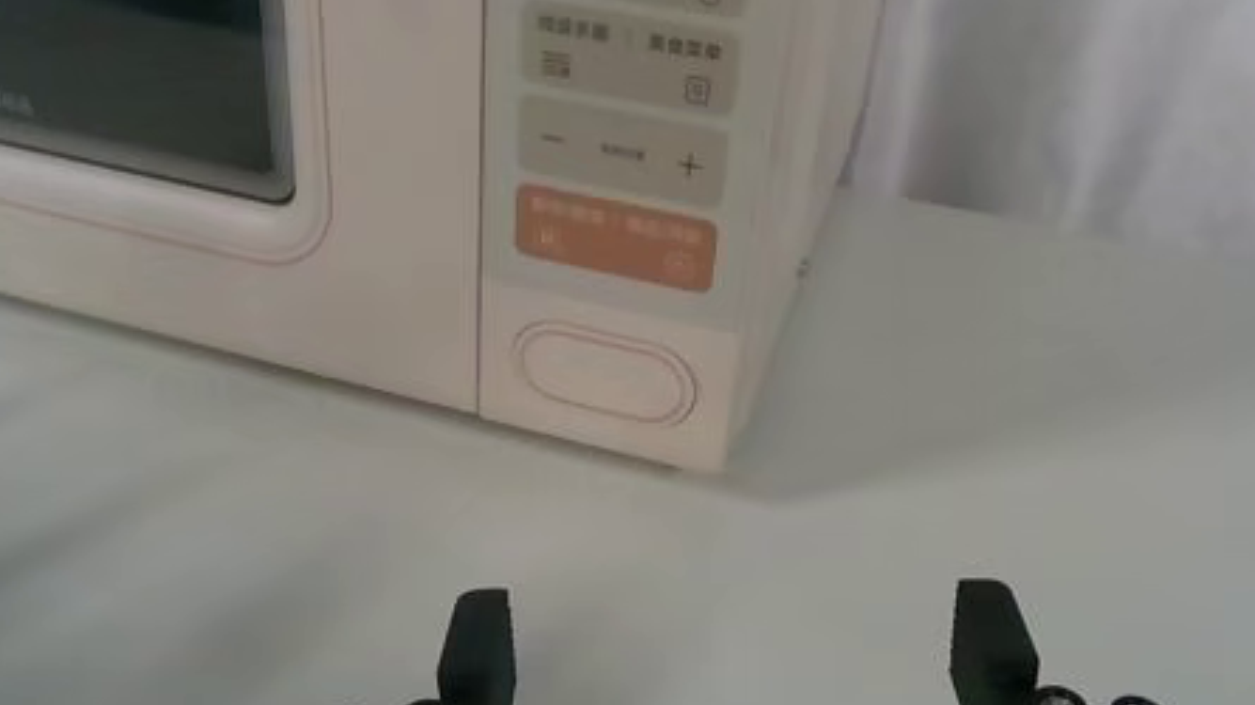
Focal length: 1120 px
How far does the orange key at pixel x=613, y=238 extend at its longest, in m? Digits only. 0.059
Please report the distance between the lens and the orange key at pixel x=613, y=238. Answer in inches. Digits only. 12.4
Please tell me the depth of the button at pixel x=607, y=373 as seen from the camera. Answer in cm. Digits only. 33.8
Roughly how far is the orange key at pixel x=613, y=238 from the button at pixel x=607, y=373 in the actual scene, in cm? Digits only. 4.7
